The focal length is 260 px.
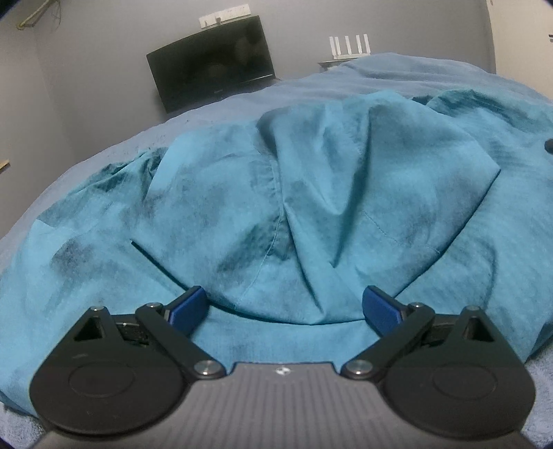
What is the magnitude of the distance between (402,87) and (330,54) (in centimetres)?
130.5

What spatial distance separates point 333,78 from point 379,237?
2.269 ft

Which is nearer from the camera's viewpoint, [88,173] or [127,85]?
[88,173]

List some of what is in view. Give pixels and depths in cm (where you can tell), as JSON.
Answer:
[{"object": "white router", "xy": [349, 47], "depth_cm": 142.0}, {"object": "black monitor", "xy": [211, 66], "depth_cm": 135.1}, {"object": "blue-grey blanket", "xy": [311, 86], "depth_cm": 65.9}, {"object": "large teal garment", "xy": [277, 193]}]

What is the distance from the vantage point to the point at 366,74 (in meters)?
0.660

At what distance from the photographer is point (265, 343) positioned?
0.157m

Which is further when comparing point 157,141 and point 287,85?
point 287,85

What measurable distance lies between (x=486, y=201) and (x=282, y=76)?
68.07 inches

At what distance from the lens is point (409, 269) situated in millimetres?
178

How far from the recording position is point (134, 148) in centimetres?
63.3

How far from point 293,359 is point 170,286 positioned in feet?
0.405

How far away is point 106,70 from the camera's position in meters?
1.345

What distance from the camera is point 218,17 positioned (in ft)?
4.198

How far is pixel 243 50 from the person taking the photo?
51.77 inches

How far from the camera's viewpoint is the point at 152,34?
126.9cm

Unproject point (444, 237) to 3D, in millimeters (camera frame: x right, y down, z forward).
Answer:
(131, 5, 177)

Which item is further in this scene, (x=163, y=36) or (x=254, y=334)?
(x=163, y=36)

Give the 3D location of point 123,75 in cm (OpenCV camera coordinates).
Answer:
(-117.4, -116.2, 140.6)
